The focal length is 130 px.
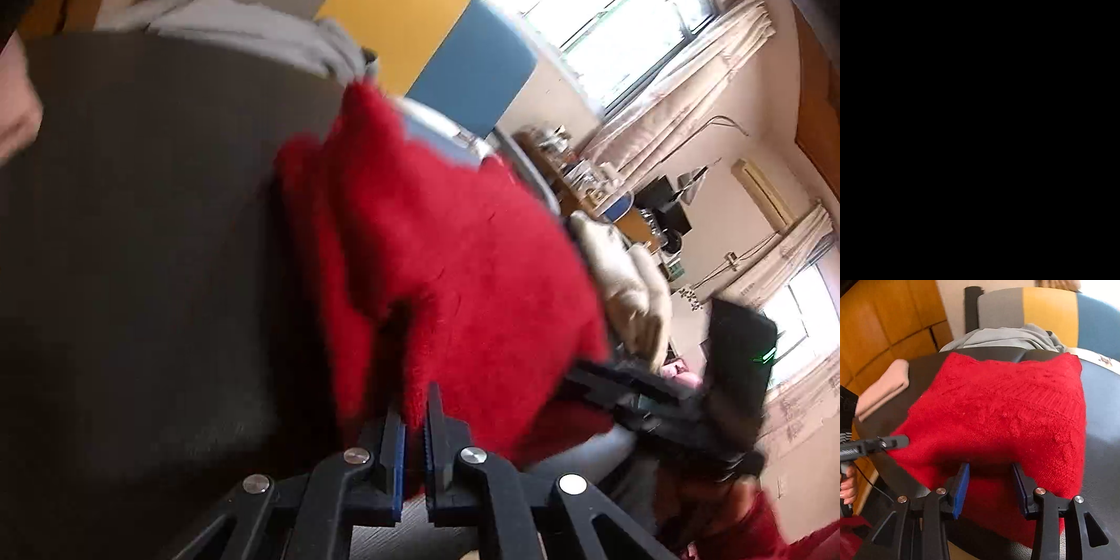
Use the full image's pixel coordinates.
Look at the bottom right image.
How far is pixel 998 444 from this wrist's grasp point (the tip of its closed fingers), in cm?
3.0

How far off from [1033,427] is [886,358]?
114.6 centimetres

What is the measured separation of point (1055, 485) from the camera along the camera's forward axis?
0.08m

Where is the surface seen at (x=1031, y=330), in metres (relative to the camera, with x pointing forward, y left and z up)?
(0.657, -0.313, 0.585)

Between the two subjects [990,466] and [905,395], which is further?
[905,395]

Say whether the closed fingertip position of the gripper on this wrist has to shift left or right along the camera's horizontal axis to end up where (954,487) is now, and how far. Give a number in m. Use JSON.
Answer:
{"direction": "left", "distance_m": 0.027}

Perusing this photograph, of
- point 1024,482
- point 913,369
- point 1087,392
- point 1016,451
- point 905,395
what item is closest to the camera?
point 1024,482

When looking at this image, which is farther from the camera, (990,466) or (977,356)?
(977,356)

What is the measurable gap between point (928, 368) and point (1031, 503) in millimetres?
568

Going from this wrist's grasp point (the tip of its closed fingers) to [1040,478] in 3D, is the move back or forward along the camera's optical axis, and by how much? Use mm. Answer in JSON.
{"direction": "back", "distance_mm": 34}

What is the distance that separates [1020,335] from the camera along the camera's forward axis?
64.1cm

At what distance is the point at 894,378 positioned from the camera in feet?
1.40

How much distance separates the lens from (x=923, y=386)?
0.38m

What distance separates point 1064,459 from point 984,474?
2.90 inches

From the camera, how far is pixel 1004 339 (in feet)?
2.19

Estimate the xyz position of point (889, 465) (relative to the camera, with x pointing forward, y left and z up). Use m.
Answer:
(0.209, 0.185, -0.087)

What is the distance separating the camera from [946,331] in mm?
1206

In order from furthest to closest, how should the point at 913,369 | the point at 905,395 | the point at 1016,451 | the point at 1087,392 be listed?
the point at 913,369
the point at 905,395
the point at 1087,392
the point at 1016,451

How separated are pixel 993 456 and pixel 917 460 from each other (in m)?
0.10

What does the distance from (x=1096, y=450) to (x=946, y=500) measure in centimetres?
19.9

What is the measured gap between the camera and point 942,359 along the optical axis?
0.52m

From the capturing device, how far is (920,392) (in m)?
0.36

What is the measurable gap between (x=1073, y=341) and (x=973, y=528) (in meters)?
1.04

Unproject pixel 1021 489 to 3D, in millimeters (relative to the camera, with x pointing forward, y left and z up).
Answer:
(74, -27, -45)

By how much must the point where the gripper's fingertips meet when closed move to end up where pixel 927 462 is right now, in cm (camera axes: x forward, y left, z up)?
(1.6, 7.3, -0.3)

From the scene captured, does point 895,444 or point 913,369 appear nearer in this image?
point 895,444

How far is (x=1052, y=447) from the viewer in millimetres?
95
